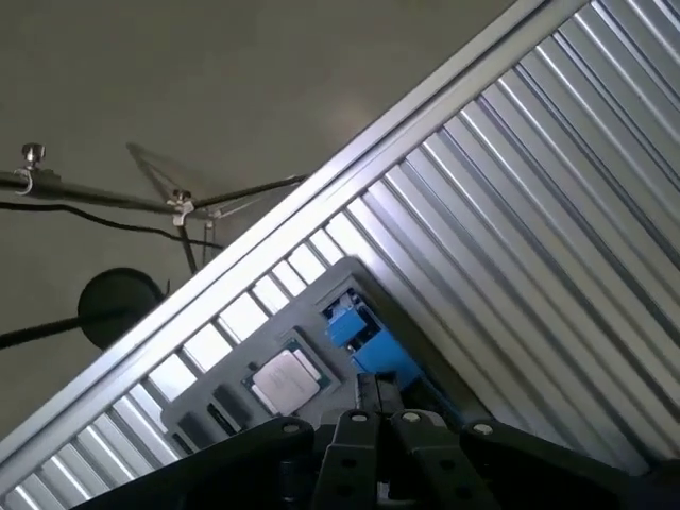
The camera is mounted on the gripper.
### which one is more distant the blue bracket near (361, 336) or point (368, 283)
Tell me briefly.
Point (368, 283) is more distant.

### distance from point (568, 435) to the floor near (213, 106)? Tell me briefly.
Estimated: 1136 mm.

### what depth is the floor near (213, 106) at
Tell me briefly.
It's 1162 mm away.

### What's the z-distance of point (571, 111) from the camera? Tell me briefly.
Somewhere near 343 mm.

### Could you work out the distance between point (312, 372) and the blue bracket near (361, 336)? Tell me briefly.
The distance is about 146 mm.

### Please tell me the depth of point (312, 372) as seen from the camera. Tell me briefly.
Its depth is about 327 mm.

